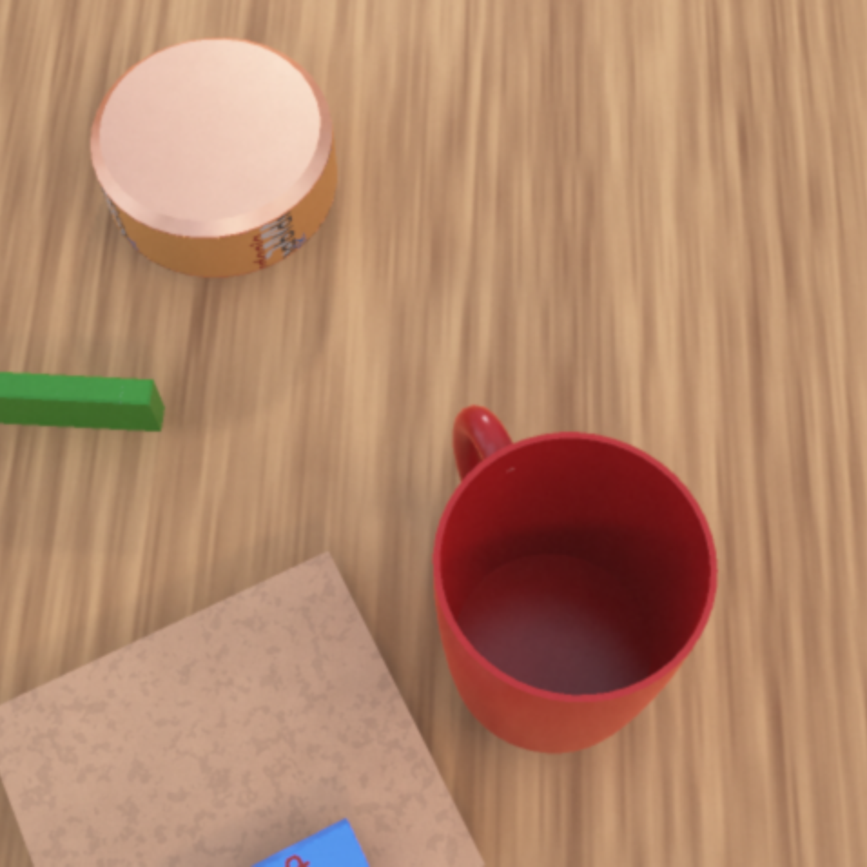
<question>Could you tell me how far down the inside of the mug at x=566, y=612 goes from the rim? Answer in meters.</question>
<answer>0.083 meters</answer>
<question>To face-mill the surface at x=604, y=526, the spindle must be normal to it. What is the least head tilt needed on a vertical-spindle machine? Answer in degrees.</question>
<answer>86°</answer>
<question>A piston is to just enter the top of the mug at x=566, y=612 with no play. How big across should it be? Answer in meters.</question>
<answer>0.071 meters</answer>
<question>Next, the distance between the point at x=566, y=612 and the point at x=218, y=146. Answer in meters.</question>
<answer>0.200 meters</answer>
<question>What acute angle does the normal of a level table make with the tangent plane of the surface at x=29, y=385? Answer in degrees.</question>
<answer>90°</answer>
